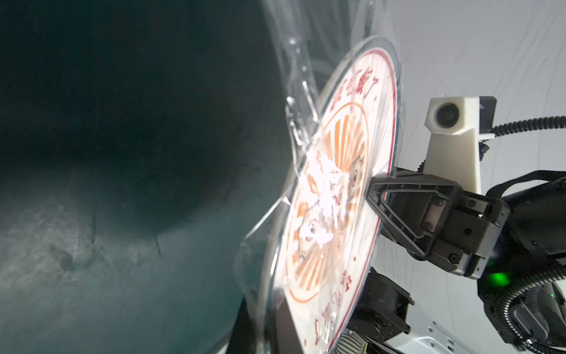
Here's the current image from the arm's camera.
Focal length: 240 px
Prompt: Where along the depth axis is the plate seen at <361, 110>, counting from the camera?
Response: 135 mm

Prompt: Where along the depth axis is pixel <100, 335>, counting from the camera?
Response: 140 mm

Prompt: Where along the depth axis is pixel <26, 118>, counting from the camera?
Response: 94 mm

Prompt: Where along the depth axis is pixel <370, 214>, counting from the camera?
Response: 229 mm

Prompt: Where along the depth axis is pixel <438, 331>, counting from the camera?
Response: 396 mm

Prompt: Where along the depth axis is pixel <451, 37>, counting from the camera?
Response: 592 mm

